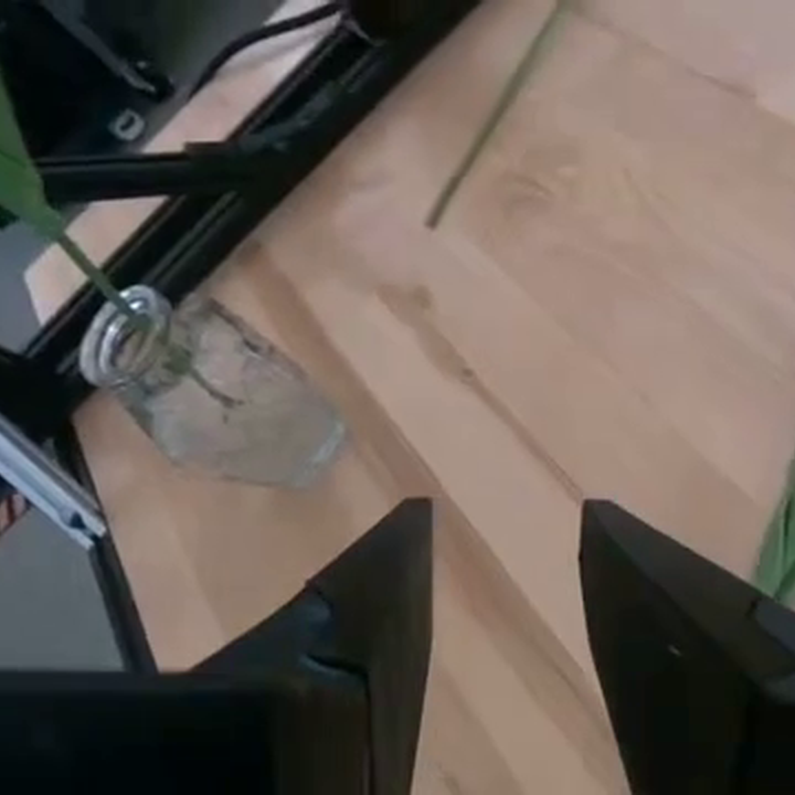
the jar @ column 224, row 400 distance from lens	306 millimeters
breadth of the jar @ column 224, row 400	64 millimeters
